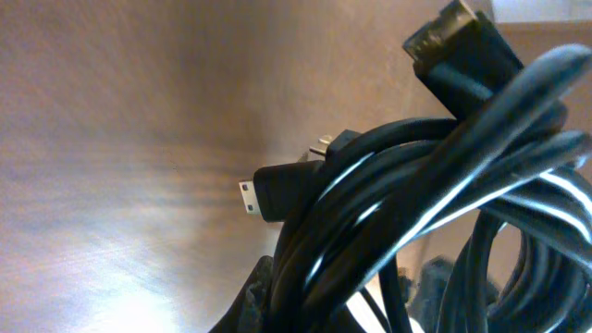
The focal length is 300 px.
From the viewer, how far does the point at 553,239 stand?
82 mm

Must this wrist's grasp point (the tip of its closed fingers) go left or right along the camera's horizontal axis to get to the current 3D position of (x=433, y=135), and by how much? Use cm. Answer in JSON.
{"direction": "right", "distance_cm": 3.9}

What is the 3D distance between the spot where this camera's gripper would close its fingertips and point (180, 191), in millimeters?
110

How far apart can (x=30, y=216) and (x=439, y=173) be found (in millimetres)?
158

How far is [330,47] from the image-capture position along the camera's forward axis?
0.830 ft

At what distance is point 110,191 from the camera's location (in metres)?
0.149

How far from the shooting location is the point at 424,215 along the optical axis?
65 millimetres

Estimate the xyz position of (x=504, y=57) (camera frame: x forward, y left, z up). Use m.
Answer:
(0.081, -0.057, 0.030)

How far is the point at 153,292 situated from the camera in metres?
0.183

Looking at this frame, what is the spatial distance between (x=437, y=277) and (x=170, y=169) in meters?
0.178

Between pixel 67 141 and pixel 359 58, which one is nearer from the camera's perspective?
pixel 67 141

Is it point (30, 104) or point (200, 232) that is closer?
point (30, 104)

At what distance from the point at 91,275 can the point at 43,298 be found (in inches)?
0.76

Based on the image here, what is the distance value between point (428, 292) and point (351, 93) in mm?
188

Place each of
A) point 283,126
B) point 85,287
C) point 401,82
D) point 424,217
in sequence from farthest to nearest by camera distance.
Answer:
1. point 401,82
2. point 283,126
3. point 85,287
4. point 424,217

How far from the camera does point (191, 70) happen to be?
16.4 cm

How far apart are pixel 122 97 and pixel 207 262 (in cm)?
12.4

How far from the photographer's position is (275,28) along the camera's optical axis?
201 millimetres

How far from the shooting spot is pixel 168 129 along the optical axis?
164 millimetres

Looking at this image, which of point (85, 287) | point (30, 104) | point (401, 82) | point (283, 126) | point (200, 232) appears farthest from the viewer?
point (401, 82)

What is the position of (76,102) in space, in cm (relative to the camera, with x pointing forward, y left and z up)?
(12.8, 9.5, 2.8)

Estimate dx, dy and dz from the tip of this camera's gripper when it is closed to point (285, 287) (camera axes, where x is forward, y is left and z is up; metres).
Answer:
(-0.024, 0.002, 0.005)

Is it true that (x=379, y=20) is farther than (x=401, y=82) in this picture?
No

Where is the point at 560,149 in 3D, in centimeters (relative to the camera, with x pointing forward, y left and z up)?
(7.2, -6.4, 0.4)

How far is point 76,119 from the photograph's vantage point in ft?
0.425

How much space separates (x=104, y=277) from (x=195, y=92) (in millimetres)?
111

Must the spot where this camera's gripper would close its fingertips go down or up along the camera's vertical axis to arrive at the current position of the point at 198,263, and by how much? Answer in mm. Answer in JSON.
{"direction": "down", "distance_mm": 32}
